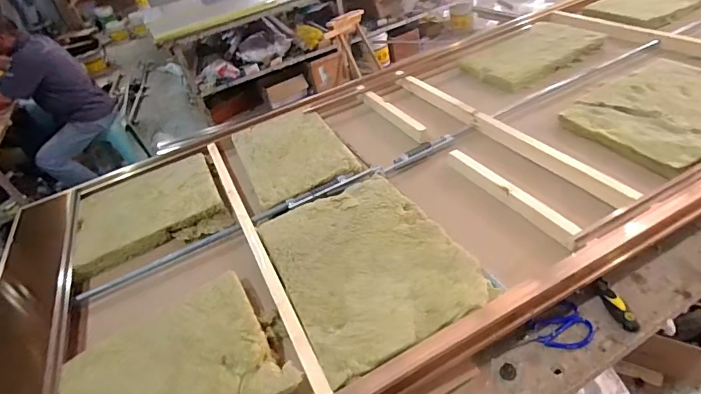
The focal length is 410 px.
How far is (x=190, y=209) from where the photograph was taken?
1.075 m

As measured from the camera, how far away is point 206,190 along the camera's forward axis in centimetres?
113.9

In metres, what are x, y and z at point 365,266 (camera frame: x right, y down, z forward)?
(0.029, 0.137, 0.807)

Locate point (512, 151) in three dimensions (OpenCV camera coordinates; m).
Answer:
(0.430, -0.122, 1.091)

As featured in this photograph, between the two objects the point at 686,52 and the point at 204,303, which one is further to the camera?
the point at 686,52

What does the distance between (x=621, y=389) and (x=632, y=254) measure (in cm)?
83.2

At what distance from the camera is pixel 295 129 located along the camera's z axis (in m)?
1.274

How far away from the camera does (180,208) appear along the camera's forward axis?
108.3 cm

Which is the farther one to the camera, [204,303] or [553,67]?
[553,67]

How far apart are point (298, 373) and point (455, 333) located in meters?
0.256

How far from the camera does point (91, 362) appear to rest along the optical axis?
0.753 meters

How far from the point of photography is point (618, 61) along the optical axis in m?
1.348

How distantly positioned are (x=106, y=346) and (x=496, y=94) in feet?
4.192

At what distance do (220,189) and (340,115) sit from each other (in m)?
0.510

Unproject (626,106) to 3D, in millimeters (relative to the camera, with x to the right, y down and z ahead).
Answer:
(732, -241, 1093)

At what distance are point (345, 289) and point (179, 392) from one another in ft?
1.051

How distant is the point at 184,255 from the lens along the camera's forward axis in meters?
0.995

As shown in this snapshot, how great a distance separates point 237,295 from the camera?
0.801m

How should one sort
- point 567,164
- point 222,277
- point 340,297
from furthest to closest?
point 567,164, point 222,277, point 340,297

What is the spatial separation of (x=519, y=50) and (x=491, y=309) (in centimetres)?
112.0

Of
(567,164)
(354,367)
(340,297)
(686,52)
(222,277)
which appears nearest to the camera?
(354,367)

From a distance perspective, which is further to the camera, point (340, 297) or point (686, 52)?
point (686, 52)

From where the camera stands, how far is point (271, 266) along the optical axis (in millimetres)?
853
